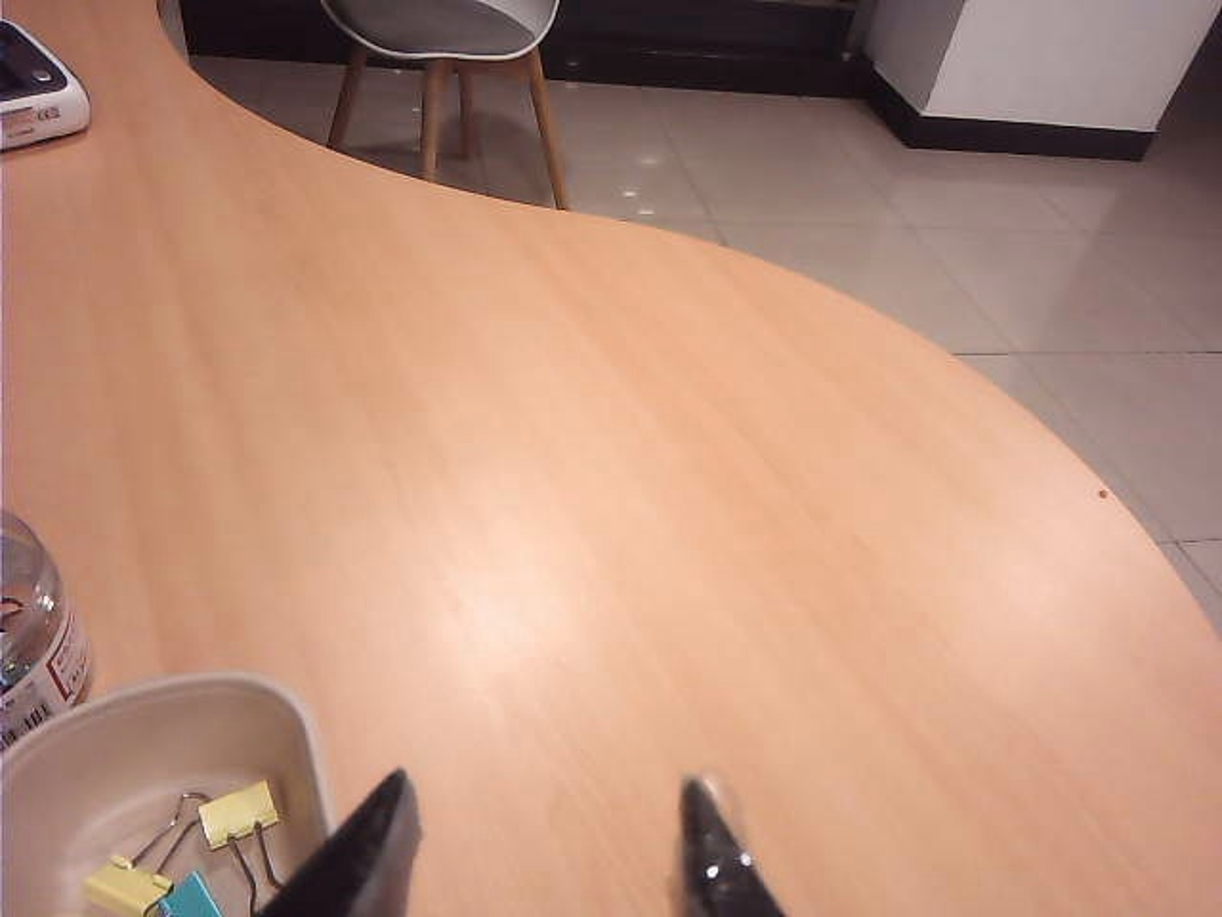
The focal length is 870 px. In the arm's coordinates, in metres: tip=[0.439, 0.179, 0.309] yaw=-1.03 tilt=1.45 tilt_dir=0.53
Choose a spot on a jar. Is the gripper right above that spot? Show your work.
Jar: pixel (44, 644)
Where the gripper would land: below the picture
Gap right in the picture ≈ -0.200 m
Gap up in the picture ≈ 0.164 m
Picture right, in the arm's axes = (cos(yaw), sin(yaw)) = (cos(-1.03), sin(-1.03)) = (0.515, -0.857)
Picture up, in the arm's axes = (-sin(yaw), cos(yaw)) = (0.857, 0.515)
Move = gap right · picture right + gap up · picture up = -0.200 · (0.515, -0.857) + 0.164 · (0.857, 0.515) = (0.038, 0.256) m
Target = tip + move = (0.439, 0.179) + (0.038, 0.256) = (0.477, 0.435) m
Distance to move = √(0.038² + 0.256²) = 0.259 m
Lined up (within 0.02 m)? 0.259 ≥ 0.02, so no
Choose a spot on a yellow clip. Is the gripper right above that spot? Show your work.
Yellow clip: pixel (231, 816)
Where the gripper would land: below the picture
Gap right in the picture ≈ -0.118 m
Gap up in the picture ≈ 0.120 m
Picture right, in the arm's axes = (cos(yaw), sin(yaw)) = (cos(-1.03), sin(-1.03)) = (0.515, -0.857)
Picture up, in the arm's axes = (-sin(yaw), cos(yaw)) = (0.857, 0.515)
Move = gap right · picture right + gap up · picture up = -0.118 · (0.515, -0.857) + 0.120 · (0.857, 0.515) = (0.042, 0.163) m
Target = tip + move = (0.439, 0.179) + (0.042, 0.163) = (0.481, 0.342) m
Distance to move = √(0.042² + 0.163²) = 0.168 m
Lined up (within 0.02 m)? 0.168 ≥ 0.02, so no
